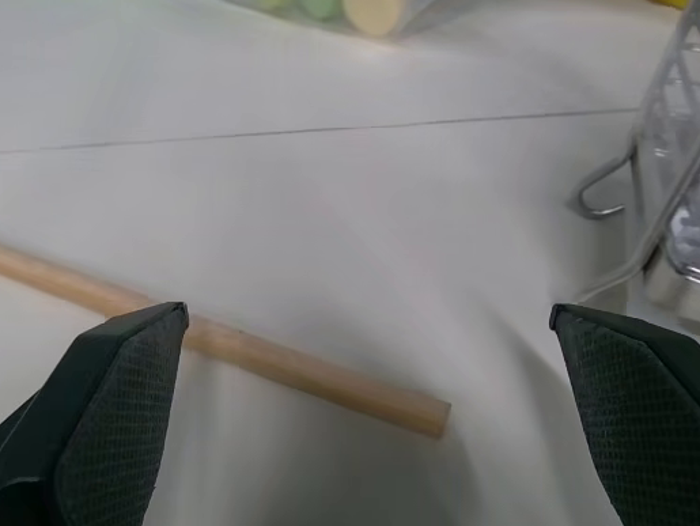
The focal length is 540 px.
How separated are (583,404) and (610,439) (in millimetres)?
11

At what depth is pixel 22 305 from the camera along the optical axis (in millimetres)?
128

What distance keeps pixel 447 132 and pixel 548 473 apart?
0.143 meters

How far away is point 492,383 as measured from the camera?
0.123 metres

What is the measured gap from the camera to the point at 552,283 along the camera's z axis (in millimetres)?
150

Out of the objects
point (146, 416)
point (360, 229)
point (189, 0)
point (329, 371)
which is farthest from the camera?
point (189, 0)

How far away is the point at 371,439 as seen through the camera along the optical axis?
0.110m

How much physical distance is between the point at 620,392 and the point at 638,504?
0.052ft

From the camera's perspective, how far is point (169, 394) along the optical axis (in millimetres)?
93

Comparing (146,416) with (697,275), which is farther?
(697,275)

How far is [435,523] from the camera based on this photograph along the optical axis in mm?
98

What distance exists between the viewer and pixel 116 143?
0.631 feet

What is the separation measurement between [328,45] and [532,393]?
219mm

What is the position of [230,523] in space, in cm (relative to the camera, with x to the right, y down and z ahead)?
(-2.2, 4.7, 9.4)

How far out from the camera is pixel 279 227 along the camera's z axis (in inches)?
6.32

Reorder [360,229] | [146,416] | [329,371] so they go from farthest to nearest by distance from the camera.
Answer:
[360,229]
[329,371]
[146,416]

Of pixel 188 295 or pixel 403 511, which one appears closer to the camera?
pixel 403 511

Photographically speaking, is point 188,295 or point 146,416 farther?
point 188,295

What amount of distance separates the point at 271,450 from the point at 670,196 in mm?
97

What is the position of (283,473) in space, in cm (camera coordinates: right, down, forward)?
(-1.3, 4.1, 10.2)

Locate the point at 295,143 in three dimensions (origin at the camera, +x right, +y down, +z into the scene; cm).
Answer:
(-2.0, -4.4, 20.1)

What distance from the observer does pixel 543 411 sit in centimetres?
11.9

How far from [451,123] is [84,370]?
0.186 metres
